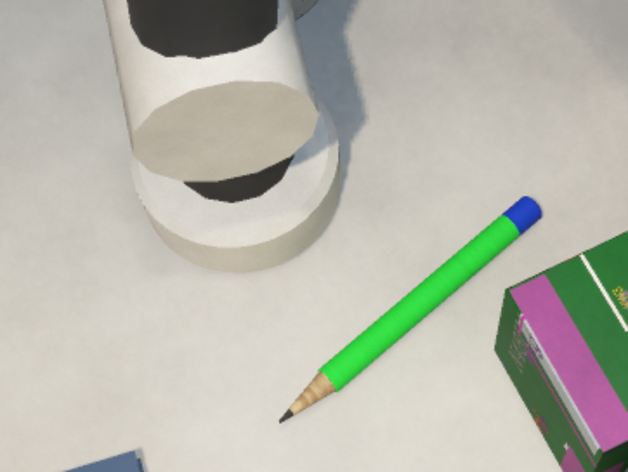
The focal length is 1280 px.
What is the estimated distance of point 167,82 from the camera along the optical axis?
43.4cm

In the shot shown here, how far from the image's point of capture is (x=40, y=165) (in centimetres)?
58.4

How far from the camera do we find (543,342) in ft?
1.51

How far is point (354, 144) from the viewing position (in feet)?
1.90

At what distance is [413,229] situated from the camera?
558mm

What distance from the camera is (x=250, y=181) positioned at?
1.696 feet
